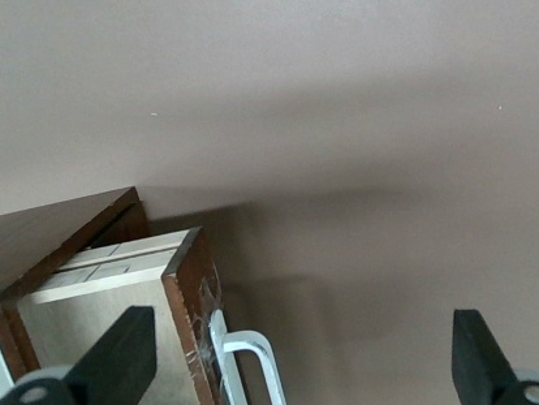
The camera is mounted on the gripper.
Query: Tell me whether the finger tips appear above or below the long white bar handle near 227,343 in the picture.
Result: above
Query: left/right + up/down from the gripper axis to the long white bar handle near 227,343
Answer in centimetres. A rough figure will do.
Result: 7 centimetres left / 14 centimetres down
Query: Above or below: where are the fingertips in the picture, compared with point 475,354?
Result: above
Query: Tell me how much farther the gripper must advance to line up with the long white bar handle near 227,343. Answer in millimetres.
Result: roughly 184 millimetres
